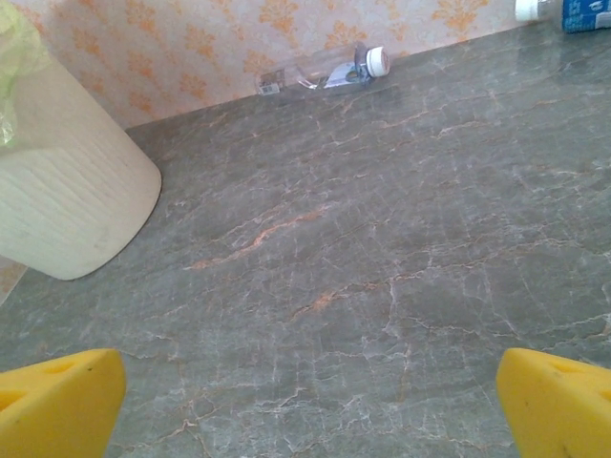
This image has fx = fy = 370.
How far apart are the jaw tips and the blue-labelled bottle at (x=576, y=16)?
I'd put it at 422mm.
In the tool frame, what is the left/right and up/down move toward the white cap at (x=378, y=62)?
About 80mm to the right and 55mm up.
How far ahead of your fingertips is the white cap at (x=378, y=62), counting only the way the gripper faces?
Roughly 401mm.
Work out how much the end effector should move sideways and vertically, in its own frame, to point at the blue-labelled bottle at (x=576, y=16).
You'd move 248mm to the right and 97mm up.
